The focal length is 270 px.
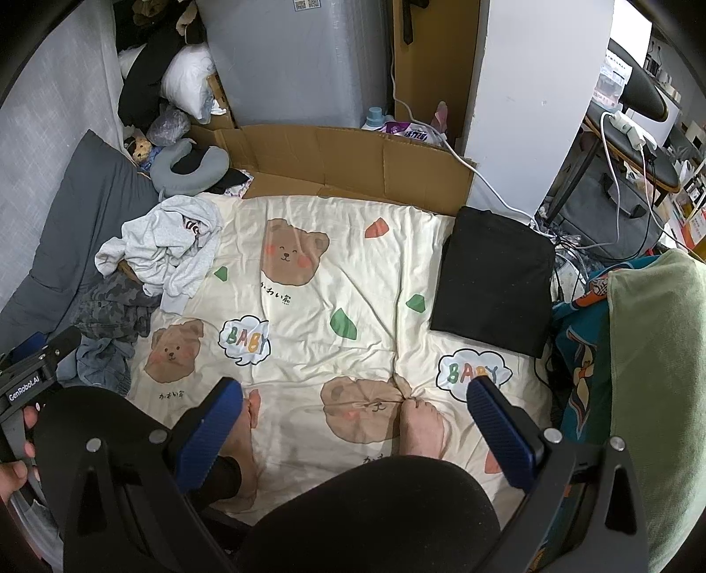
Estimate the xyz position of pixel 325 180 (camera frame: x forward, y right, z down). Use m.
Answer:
(0.830, -0.101, -0.396)

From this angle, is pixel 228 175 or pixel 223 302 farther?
pixel 228 175

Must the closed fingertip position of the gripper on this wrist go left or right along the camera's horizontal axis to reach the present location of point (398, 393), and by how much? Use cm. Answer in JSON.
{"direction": "right", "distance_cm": 8.6}

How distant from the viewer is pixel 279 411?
21.36 inches

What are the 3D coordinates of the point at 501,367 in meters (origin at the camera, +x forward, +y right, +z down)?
(0.540, 0.327, 0.153)

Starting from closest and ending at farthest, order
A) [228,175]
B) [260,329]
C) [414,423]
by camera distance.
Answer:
1. [414,423]
2. [260,329]
3. [228,175]

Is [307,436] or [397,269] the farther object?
[397,269]

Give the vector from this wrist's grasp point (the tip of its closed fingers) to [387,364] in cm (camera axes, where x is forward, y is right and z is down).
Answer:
(43.8, 6.6, 10.0)

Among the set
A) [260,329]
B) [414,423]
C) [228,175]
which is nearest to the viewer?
[414,423]

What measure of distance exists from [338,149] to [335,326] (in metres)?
0.50

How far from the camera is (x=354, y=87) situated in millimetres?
573

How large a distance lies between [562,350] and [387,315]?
42.4cm

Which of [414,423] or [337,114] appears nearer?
[414,423]

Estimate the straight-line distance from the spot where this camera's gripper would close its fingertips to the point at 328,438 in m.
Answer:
0.47

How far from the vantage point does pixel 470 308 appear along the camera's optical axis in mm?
561

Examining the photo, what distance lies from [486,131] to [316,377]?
0.66 m

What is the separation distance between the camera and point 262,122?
72.6 centimetres

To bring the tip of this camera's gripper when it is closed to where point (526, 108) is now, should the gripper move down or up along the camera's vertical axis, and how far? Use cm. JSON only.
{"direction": "up", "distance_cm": 42.6}

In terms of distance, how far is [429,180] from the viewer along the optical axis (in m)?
0.65

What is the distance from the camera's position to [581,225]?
2.057 ft

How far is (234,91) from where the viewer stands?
0.62 m

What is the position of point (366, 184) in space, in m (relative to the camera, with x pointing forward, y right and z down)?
(0.770, 0.032, -0.350)

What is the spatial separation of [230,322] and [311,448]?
1.207 feet

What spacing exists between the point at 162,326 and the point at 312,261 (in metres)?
0.50

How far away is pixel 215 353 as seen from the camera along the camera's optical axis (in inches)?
24.01

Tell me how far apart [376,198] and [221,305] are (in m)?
0.55

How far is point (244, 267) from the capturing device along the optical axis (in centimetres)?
70.9
